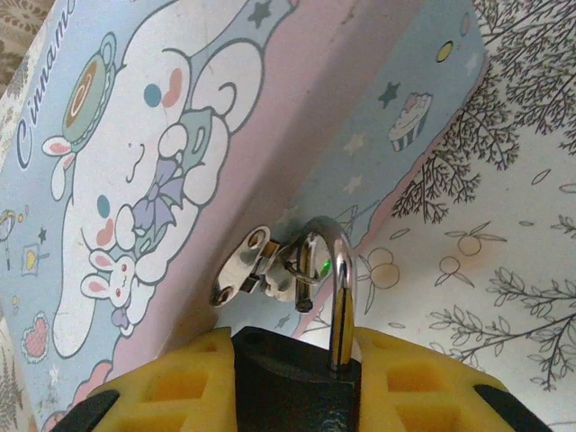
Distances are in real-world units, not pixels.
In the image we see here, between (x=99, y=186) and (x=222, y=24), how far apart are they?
2.27 inches

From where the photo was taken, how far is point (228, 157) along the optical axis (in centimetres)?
7.0

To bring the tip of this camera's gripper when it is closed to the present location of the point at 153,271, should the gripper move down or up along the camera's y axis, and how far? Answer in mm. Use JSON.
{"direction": "up", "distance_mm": 23}

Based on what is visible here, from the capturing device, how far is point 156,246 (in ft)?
0.268

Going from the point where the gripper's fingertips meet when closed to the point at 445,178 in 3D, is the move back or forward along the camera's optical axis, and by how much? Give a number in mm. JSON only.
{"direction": "forward", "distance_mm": 27}

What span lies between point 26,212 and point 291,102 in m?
0.117

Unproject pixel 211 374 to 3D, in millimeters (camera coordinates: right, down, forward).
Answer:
(-16, 31, 69)

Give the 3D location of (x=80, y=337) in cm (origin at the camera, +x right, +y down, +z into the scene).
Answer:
(-6.2, 3.6, 10.3)

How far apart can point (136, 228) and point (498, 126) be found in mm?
113

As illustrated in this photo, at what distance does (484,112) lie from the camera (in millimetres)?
114

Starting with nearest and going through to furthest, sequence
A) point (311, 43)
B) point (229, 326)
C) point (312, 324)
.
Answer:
point (311, 43), point (229, 326), point (312, 324)

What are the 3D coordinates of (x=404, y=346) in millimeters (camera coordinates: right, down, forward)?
(26, 30, 79)

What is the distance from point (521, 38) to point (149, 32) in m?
0.111

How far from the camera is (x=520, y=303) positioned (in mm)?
105

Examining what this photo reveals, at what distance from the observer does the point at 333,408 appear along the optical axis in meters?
0.070

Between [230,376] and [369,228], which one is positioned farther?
[369,228]

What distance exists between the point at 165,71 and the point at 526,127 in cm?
10.6

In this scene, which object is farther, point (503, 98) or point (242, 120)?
point (503, 98)

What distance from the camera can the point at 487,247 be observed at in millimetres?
111

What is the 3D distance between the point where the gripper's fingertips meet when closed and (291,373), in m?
0.022

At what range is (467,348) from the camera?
4.40 inches

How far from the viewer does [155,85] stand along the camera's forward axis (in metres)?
0.085

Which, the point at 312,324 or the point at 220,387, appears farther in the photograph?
the point at 312,324

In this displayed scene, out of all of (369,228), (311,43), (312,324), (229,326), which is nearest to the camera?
(311,43)

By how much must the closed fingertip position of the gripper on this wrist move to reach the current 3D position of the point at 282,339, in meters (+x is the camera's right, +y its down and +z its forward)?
(-0.003, -0.006, -0.009)

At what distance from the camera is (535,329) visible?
0.102 meters

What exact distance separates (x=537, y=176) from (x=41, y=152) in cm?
16.2
